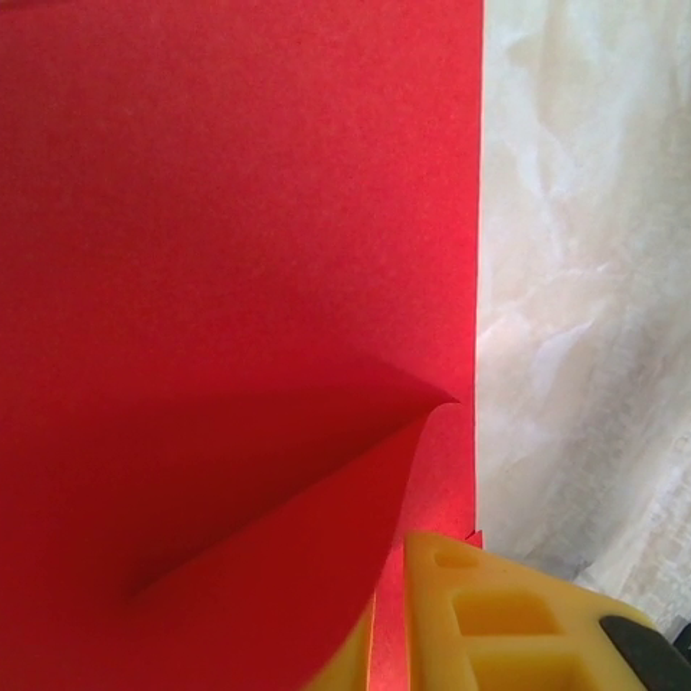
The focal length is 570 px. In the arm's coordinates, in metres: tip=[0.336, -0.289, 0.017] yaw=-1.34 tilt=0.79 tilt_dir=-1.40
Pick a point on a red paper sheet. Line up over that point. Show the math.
Red paper sheet: at (206, 236)
Going straight down, the gripper lands at: (371, 543)
Error right in the image ≈ -0.021 m
Error up in the image ≈ 0.057 m
Image right, in the arm's axes = (cos(yaw), sin(yaw)) = (cos(-1.34), sin(-1.34)) = (0.229, -0.973)
Image up, in the arm's axes = (-sin(yaw), cos(yaw)) = (0.973, 0.229)
Move = error right × image right + error up × image up = -0.021 × (0.229, -0.973) + 0.057 × (0.973, 0.229) = (0.051, 0.033) m
Goal = tip + move = (0.336, -0.289) + (0.051, 0.033) = (0.387, -0.256) m
Length of the move = √(0.051² + 0.033²) = 0.061 m
Lined up before the move (within 0.02 m)? 0.061 ≥ 0.02, so no
